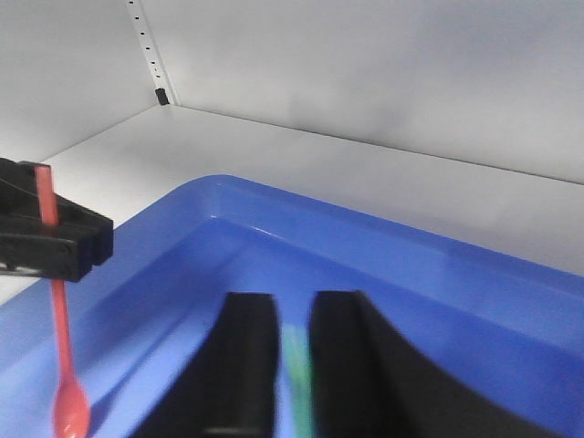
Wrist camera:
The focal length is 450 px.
Where along the depth axis is the point at [526, 345], counting from the camera? Give it in centimeters. Answer in a sentence.
Answer: By my estimate, the point at [526, 345] is 23.0cm from the camera.
How far back from the lens is the point at [516, 28]? Give it in centimeters. Answer in a sentence.
Answer: In camera coordinates, the point at [516, 28] has a depth of 31.1cm.
Give me the range from the camera to the point at [230, 210]. Give it in centimeters. Answer in a sentence.
Answer: Looking through the camera, the point at [230, 210] is about 36.0cm away.
Can you tell how far the point at [170, 403] is from the camera? Give it in centimeters. Answer in a sentence.
Answer: By my estimate, the point at [170, 403] is 6.7cm from the camera.
How far is it from the point at [548, 109] over to the point at [230, 210]? Give it in centimeters. Answer in a sentence.
Answer: The distance separating the point at [548, 109] and the point at [230, 210] is roughly 24.7cm.
Taking depth into account, what's the distance between the point at [99, 389] and the point at [526, 345]? Give it in centimeters. Answer in a sentence.
Answer: Measured in 3D, the distance from the point at [99, 389] to the point at [526, 345] is 22.9cm.
